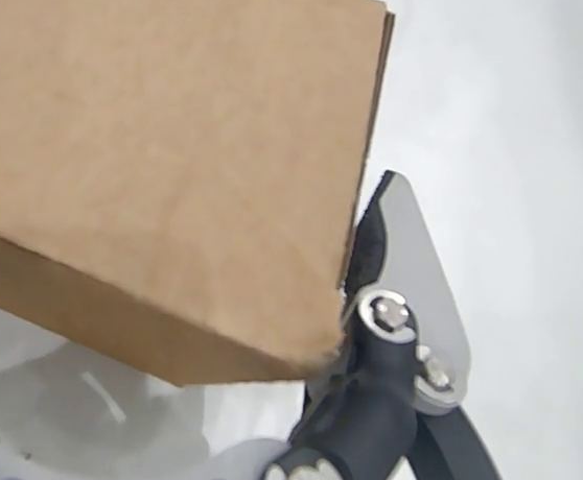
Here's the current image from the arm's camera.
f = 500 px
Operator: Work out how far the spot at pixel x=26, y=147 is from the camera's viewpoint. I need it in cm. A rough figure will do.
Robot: Its depth is about 7 cm.
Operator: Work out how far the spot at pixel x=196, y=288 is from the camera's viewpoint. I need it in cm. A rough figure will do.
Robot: That's 8 cm.
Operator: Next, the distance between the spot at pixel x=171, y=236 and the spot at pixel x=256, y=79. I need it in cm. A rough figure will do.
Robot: The distance is about 4 cm.
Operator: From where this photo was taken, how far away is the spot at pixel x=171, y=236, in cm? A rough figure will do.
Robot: Depth: 8 cm.
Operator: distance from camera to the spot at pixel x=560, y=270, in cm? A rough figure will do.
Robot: 23 cm from the camera.
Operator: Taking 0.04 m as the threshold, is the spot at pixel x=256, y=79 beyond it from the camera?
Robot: Yes
